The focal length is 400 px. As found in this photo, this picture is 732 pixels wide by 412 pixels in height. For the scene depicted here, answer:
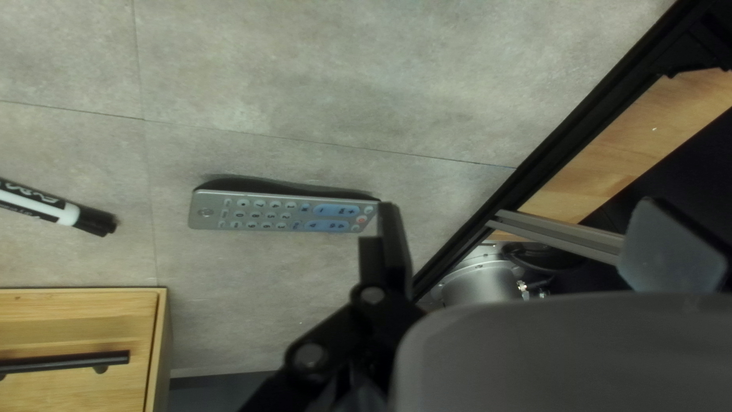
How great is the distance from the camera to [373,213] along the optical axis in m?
0.359

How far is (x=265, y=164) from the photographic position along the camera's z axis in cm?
31.2

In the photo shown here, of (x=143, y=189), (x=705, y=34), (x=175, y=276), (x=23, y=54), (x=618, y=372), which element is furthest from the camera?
(x=175, y=276)

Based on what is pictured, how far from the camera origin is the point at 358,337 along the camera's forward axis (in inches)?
4.11

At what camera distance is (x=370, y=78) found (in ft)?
0.859

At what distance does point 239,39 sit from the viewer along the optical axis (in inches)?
8.91

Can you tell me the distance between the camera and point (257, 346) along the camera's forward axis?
0.662 meters

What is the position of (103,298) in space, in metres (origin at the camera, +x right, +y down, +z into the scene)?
(-0.262, 0.086, 0.415)

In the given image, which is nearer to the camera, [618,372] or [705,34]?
[618,372]

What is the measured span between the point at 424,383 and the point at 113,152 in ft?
0.926

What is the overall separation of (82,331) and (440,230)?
1.201 feet

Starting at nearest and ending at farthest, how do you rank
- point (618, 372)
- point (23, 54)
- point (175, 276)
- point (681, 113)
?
point (618, 372), point (23, 54), point (681, 113), point (175, 276)

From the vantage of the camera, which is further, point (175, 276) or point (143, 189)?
point (175, 276)

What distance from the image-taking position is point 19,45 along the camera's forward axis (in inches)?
8.25

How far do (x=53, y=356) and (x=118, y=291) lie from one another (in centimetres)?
8.5

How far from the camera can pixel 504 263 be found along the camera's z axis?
0.532m

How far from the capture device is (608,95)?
0.294 meters

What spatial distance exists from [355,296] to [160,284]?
39.7 cm

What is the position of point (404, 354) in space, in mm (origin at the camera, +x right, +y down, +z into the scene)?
(8, 27, 80)

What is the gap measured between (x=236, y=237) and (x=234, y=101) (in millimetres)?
165

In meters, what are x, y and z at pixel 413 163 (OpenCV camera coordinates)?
(0.042, -0.041, 0.339)

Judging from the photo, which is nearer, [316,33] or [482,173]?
[316,33]

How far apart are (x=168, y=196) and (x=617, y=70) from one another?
13.56 inches
